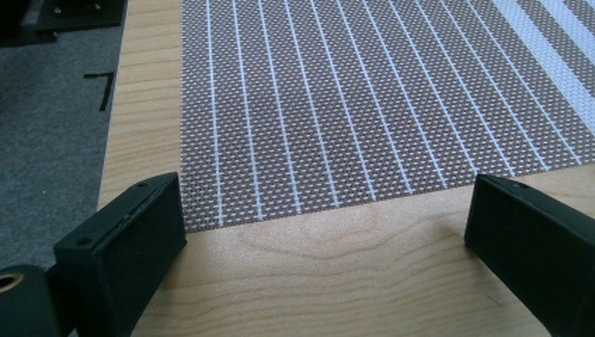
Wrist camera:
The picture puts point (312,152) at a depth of four inches.
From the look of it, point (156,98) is five inches from the camera.
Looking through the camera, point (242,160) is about four inches away.
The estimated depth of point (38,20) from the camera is forty-three inches.
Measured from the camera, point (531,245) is three inches away.
